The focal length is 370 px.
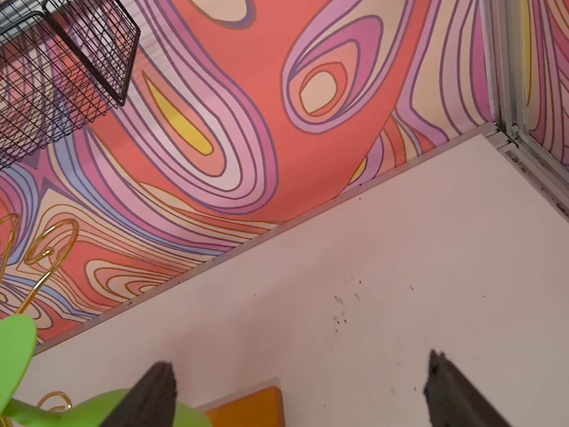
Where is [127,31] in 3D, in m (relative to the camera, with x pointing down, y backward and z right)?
(-0.212, -0.446, -0.196)

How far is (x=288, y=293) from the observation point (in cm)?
58.8

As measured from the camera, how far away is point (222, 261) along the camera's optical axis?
71.4 cm

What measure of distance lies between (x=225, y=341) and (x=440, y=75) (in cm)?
50.5

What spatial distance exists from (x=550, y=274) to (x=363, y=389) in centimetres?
25.6

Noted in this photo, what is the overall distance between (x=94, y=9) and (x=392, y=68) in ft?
1.318

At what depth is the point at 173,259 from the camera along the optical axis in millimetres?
724

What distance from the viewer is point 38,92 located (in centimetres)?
49.1

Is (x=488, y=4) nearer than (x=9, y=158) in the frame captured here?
Yes

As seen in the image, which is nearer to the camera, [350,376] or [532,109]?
[350,376]

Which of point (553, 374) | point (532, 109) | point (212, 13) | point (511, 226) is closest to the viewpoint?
point (553, 374)

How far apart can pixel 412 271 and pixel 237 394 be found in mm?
285

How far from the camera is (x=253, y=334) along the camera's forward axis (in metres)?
0.575

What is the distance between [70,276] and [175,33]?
0.482 metres

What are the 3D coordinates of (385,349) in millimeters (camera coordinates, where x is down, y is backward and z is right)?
(155, -474, 126)

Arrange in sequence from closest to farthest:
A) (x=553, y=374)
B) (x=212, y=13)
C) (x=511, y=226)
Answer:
(x=553, y=374)
(x=212, y=13)
(x=511, y=226)

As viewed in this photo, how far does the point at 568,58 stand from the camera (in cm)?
41.4

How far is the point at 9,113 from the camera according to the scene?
50.3cm

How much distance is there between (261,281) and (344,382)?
20.8 centimetres

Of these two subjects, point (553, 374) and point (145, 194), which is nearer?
point (553, 374)

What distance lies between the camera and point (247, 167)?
615mm

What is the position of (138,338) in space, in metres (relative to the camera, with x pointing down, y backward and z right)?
(0.198, -0.678, -0.254)

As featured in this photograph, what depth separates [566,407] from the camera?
36.9cm
